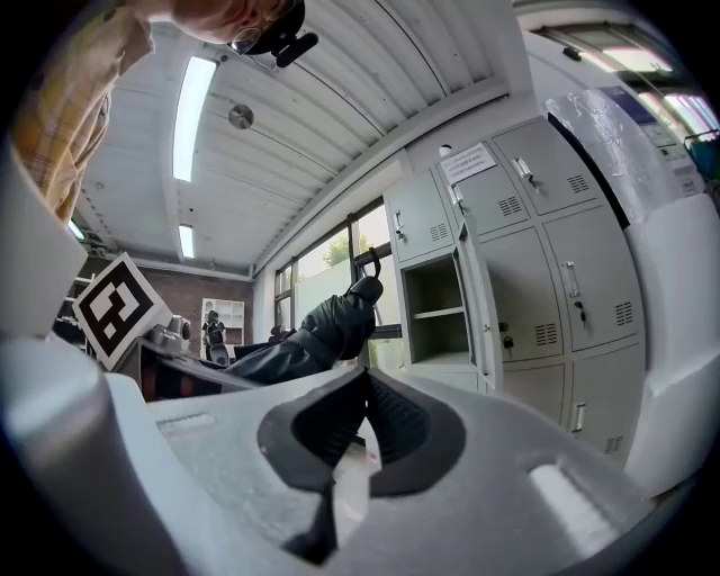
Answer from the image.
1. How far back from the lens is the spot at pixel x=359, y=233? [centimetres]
219.3 centimetres.
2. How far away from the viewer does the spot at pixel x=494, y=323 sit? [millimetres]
309 millimetres.
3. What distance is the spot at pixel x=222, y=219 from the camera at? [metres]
2.309 metres.
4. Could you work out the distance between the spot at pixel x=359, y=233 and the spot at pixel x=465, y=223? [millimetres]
1911 millimetres.
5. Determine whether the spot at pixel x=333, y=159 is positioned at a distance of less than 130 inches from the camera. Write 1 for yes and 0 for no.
1
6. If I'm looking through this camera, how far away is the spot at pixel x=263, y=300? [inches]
145.8 inches.
